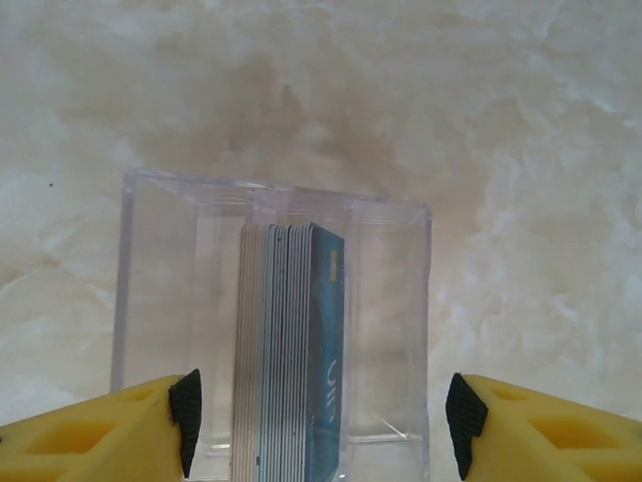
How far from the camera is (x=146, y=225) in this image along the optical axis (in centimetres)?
16.5

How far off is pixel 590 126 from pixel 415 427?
0.19 metres

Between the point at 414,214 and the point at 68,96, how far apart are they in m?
0.16

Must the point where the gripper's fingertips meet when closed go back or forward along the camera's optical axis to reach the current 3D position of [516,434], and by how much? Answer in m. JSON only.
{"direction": "back", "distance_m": 0.030}

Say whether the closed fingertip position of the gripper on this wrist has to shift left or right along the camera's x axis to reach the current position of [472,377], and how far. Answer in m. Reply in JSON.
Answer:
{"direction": "right", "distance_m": 0.033}

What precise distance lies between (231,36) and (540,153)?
0.557 feet

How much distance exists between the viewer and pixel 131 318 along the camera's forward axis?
16.1 centimetres

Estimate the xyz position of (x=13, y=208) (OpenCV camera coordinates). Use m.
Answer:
(-0.122, -0.015, 0.154)

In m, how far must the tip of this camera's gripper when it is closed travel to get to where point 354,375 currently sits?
0.09

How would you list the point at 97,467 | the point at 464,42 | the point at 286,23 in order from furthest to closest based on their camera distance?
the point at 464,42 → the point at 286,23 → the point at 97,467

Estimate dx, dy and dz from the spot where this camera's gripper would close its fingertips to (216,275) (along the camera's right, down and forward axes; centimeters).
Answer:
(-4.6, -2.2, 7.7)

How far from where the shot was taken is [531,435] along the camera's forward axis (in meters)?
0.06

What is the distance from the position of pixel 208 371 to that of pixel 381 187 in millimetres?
114

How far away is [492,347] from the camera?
19.7cm

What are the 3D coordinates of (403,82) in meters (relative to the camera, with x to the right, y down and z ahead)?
(0.041, -0.081, 0.197)

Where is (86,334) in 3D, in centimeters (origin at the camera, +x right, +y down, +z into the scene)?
(-9.4, 3.6, 15.7)

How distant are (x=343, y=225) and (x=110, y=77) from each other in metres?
0.12

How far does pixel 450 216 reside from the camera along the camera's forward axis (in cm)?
19.7

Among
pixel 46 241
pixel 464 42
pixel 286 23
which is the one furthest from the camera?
pixel 464 42

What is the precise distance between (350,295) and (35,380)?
0.431 feet

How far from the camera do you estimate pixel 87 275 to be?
0.16m

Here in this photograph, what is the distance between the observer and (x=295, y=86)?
0.18m

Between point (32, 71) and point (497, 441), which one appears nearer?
point (497, 441)

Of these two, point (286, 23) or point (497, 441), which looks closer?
point (497, 441)

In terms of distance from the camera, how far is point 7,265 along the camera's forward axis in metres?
0.15

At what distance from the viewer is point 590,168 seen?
22.0cm
